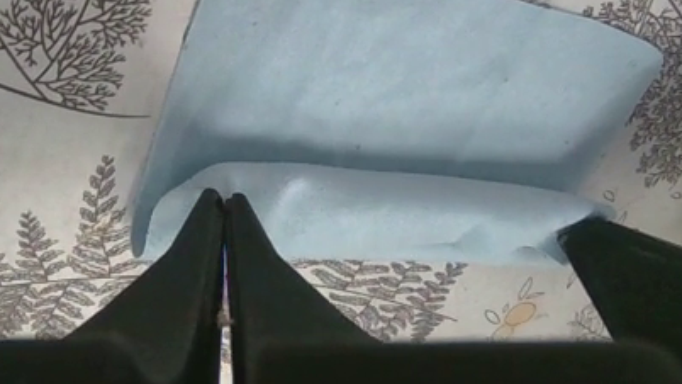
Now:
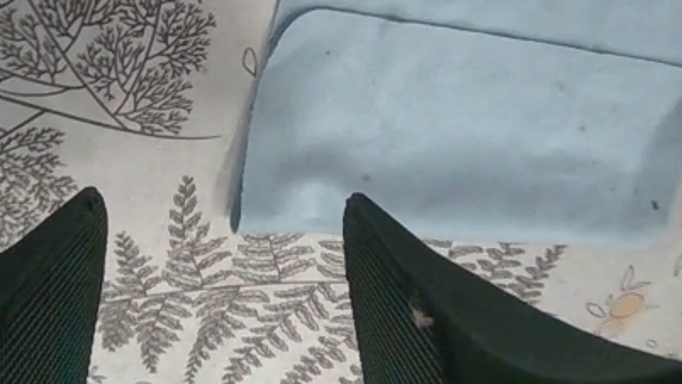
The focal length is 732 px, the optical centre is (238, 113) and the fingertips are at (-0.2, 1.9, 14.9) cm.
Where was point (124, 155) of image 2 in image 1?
[40, 128]
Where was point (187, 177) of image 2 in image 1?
[107, 158]
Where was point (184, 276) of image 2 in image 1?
[90, 262]
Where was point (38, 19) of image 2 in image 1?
out of view
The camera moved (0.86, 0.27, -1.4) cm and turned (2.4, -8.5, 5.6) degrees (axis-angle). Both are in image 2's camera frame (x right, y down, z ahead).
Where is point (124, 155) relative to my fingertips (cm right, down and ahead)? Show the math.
Match in image 1: (40, 128)
Lens distortion: small
Without the rotation = (40, 128) rotated by (-2.4, 8.5, -5.6) degrees = (156, 171)
Parallax in x = 156 − 124 = 32 px
Pixels from centre = 156 − 238 = -82 px
Depth = (focal length × move right − pixels from centre × move ahead) / parallax = (732 × 0.86 − (-82) × (-1.4)) / 32 = (629.52 − 114.8) / 32 = 514.72 / 32 = 16.1 cm
Right of the camera = (x − centre x) × depth / focal length = (124 − 238) × 16.1 / 732 = -2.5 cm
Down from the camera = (y − centre y) × depth / focal length = (155 − 113) × 16.1 / 732 = 0.9 cm
Offset = (right, down, depth) − fingertips = (-2.5, 0.9, 16.1) − (-0.2, 1.9, 14.9) = (-2.3, -1.0, 1.2) cm
Between the fingers? maybe
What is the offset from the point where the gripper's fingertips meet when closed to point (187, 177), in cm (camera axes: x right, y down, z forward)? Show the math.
Match in image 1: (107, 158)
Lens distortion: small
Without the rotation = (107, 158) rotated by (-2.4, 8.5, -5.6) degrees = (223, 195)
Parallax in x = 223 − 187 = 36 px
Pixels from centre = 223 − 238 = -15 px
Depth = (focal length × move right − pixels from centre × move ahead) / parallax = (732 × 0.86 − (-15) × (-1.4)) / 36 = (629.52 − 21) / 36 = 608.52 / 36 = 16.9 cm
Right of the camera = (x − centre x) × depth / focal length = (187 − 238) × 16.9 / 732 = -1.2 cm
Down from the camera = (y − centre y) × depth / focal length = (177 − 113) × 16.9 / 732 = 1.5 cm
Offset = (right, down, depth) − fingertips = (-1.2, 1.5, 16.9) − (-0.2, 1.9, 14.9) = (-1.0, -0.4, 2.0) cm
Between the fingers? no
